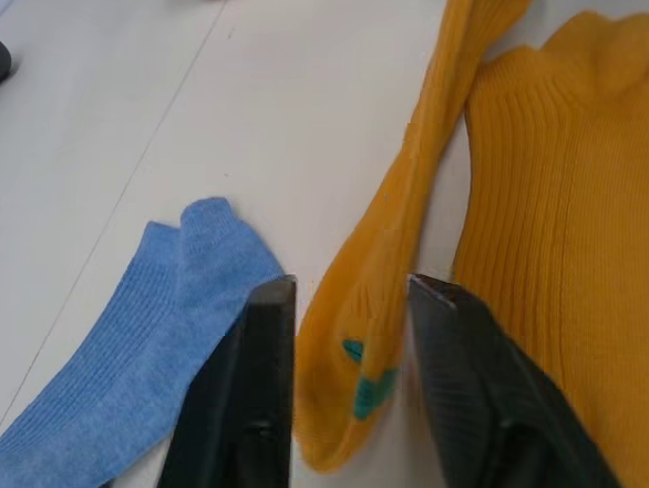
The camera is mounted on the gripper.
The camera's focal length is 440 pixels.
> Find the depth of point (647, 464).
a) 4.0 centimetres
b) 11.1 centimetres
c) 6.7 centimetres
b
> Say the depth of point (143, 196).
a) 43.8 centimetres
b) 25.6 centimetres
b
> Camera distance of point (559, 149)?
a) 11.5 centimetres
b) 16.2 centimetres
b
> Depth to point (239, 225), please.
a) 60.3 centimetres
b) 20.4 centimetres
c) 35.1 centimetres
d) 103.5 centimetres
b
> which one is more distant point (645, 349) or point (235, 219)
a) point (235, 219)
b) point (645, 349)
a
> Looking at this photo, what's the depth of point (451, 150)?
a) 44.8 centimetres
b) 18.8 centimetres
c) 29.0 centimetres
b
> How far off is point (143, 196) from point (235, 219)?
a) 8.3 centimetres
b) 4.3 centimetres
a
